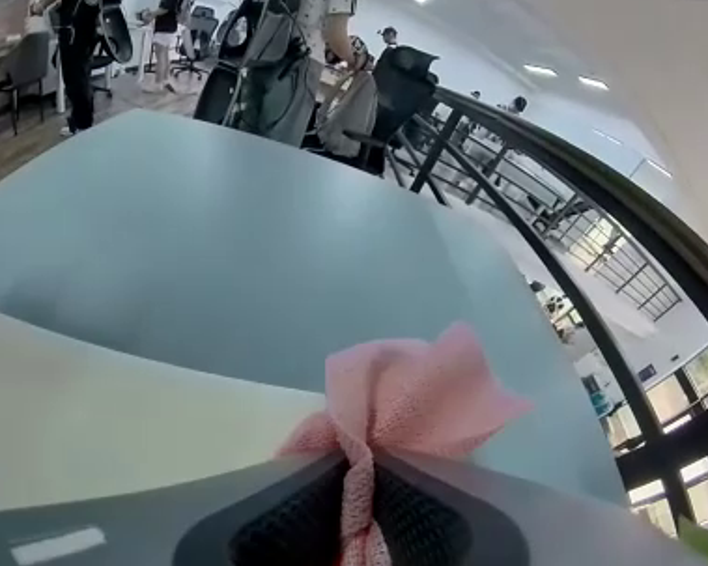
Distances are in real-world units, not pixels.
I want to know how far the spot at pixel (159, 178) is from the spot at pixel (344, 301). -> 277 mm.
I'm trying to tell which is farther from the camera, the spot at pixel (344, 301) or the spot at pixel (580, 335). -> The spot at pixel (580, 335).
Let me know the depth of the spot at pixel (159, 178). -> 302 mm.
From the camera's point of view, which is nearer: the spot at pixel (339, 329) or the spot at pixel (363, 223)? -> The spot at pixel (339, 329).
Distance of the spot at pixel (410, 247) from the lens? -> 400 mm.
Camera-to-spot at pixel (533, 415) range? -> 249 mm.
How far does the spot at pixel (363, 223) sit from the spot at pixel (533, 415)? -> 323 mm.
